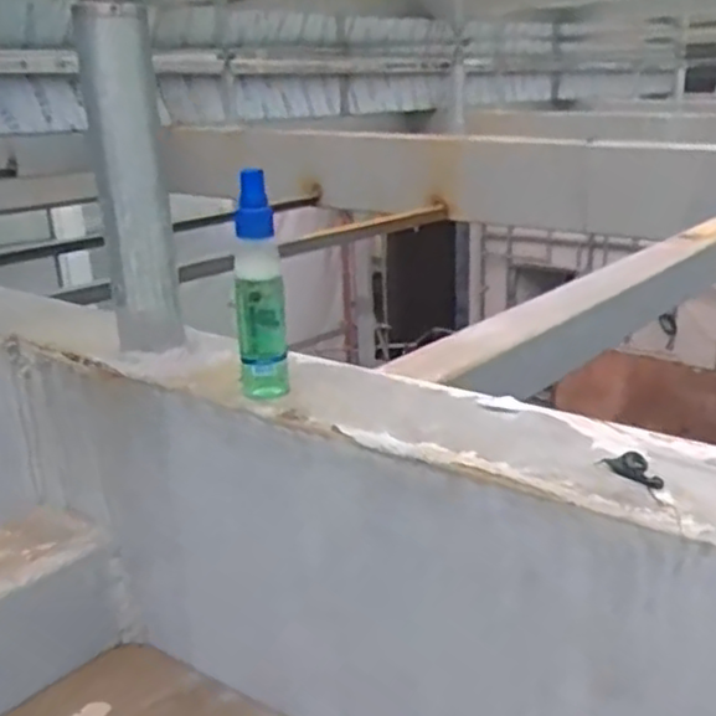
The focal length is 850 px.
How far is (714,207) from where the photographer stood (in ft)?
6.92

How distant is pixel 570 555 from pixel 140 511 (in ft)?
1.18

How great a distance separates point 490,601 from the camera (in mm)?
454

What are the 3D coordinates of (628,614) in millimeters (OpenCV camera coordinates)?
(130, 124, 394)

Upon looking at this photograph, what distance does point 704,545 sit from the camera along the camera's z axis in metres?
0.36

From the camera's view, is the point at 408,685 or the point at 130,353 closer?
the point at 408,685

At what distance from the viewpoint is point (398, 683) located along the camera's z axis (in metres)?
0.52

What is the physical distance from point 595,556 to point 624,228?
6.723ft

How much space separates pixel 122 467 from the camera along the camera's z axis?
65.5 centimetres

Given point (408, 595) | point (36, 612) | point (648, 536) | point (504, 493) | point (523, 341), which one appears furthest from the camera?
point (523, 341)

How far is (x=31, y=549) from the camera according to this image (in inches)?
25.26

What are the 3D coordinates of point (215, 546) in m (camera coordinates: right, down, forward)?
(-0.098, 0.132, 0.596)

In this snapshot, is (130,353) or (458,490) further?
(130,353)

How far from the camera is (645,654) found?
1.290 feet

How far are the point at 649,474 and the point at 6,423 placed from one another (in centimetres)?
63.9

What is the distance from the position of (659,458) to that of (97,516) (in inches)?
16.92

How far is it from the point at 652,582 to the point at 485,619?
11.3 cm

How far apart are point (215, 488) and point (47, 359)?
6.92 inches

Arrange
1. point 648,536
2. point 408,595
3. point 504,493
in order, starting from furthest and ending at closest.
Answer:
point 408,595 → point 504,493 → point 648,536

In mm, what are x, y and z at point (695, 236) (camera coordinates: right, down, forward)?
(693, -247, 1717)

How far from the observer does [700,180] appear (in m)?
2.10

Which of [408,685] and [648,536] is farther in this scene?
[408,685]

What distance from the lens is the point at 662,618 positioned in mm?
382
